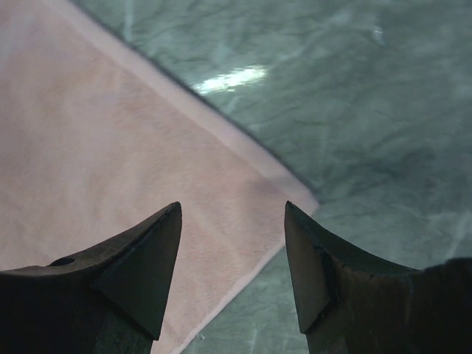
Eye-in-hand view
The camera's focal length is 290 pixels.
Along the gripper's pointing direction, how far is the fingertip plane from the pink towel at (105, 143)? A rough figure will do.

8 cm

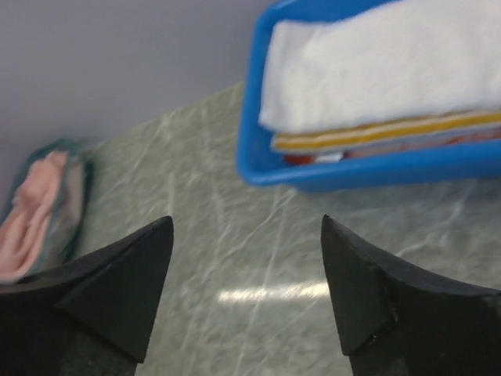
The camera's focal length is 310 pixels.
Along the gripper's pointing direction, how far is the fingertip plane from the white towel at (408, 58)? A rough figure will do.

28 cm

